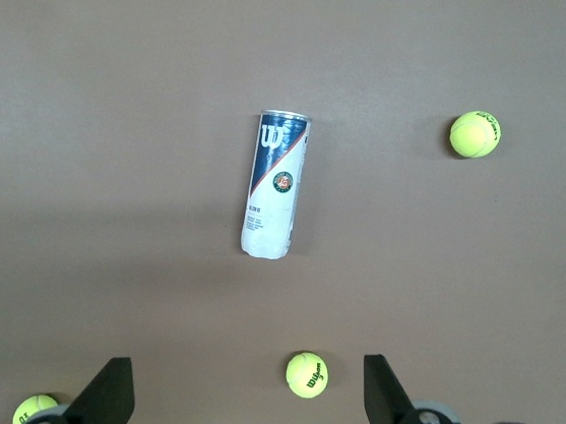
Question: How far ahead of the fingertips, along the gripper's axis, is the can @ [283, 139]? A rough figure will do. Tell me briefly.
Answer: Something like 40 cm.

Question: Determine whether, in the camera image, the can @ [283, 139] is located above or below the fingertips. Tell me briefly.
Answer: The can @ [283, 139] appears above the fingertips in the camera image.

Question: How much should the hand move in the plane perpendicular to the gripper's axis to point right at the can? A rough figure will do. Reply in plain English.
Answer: Needs 3 cm right and 12 cm up to point at the can.

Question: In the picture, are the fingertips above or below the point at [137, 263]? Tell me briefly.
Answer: In the picture, the fingertips are below the point at [137, 263].

